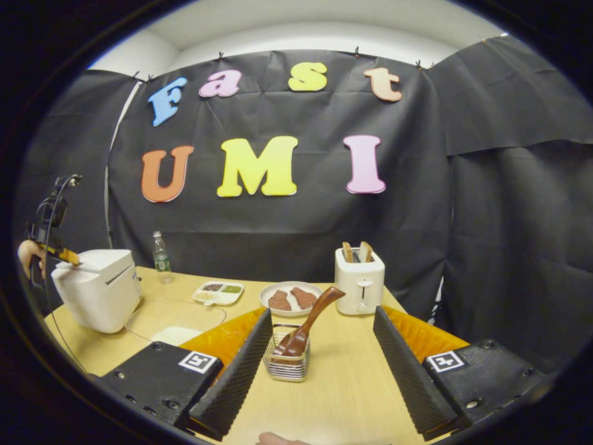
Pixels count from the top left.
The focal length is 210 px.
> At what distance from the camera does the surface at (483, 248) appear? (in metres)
0.571 metres
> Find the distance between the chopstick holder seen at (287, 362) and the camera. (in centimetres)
27.5 centimetres
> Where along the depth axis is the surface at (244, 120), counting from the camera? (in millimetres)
852 millimetres
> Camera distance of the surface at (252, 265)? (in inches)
34.8 inches
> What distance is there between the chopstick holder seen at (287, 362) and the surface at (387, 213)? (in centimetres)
76.8 centimetres
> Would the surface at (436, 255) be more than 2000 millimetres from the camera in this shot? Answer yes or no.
no
